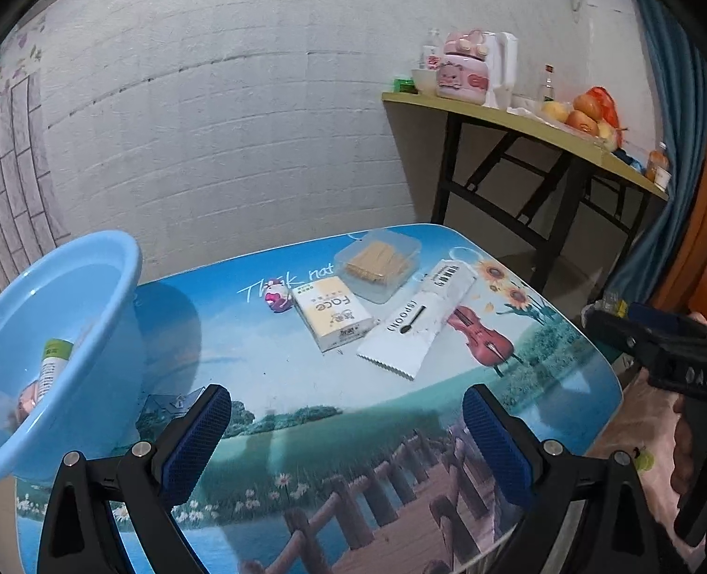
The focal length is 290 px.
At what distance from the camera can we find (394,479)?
0.461 ft

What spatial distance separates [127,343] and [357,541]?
18.5 cm

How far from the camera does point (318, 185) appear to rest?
2.458 ft

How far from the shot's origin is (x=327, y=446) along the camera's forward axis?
158 mm

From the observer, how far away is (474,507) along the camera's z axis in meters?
0.122

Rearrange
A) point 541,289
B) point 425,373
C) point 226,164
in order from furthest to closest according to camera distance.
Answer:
point 226,164, point 541,289, point 425,373

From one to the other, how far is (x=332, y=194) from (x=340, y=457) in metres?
0.728

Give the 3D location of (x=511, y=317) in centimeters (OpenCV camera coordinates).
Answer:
(16.0, 2.9, 26.0)

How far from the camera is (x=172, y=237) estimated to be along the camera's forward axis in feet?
2.143

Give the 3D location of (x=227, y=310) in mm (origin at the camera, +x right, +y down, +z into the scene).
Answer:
(-120, 21, 255)

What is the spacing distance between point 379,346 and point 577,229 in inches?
61.72

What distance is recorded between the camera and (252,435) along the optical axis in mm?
160

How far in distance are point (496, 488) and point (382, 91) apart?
825 mm

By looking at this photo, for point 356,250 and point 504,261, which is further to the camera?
point 504,261

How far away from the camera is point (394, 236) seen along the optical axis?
0.319 m

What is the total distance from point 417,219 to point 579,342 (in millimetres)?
778

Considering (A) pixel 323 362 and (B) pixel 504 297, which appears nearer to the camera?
(A) pixel 323 362

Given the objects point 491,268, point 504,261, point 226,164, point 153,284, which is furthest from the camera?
point 504,261

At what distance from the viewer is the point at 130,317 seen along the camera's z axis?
0.517ft

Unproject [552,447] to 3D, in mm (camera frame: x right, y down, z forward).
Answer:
(58, 45, 59)

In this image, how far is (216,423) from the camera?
8.8cm

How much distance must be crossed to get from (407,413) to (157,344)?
0.221 metres

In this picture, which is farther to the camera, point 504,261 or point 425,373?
point 504,261
